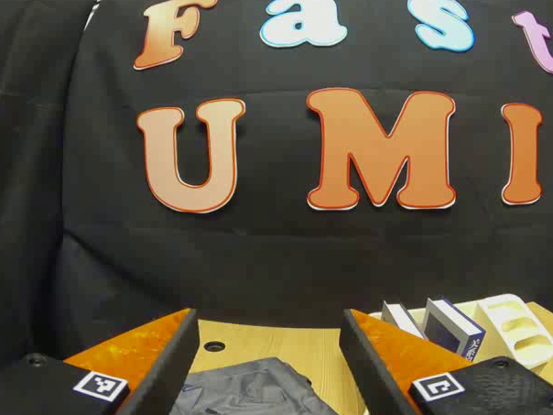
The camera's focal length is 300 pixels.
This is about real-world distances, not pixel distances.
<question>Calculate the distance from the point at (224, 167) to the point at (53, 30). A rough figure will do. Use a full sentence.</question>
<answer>A string stretched from the point at (224, 167) to the point at (53, 30) would measure 0.83 m.</answer>
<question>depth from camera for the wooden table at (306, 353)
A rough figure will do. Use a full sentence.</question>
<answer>The z-distance from the camera to the wooden table at (306, 353) is 0.68 m.</answer>
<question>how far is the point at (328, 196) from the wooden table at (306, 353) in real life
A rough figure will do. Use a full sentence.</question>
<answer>The Euclidean distance from the wooden table at (306, 353) to the point at (328, 196) measures 0.46 m.</answer>
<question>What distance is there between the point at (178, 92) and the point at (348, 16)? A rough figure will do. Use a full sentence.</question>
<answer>The segment joining the point at (178, 92) and the point at (348, 16) has a length of 0.50 m.</answer>
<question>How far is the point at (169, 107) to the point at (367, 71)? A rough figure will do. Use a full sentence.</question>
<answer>From the point at (169, 107) to the point at (367, 71) it is 0.51 m.</answer>
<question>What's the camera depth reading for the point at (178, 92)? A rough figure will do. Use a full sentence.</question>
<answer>Looking through the camera, the point at (178, 92) is about 0.68 m away.</answer>
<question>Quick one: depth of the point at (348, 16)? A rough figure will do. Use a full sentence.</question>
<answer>The image puts the point at (348, 16) at a depth of 0.57 m.</answer>
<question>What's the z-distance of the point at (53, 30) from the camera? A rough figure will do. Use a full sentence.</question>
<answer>Looking through the camera, the point at (53, 30) is about 0.58 m away.</answer>
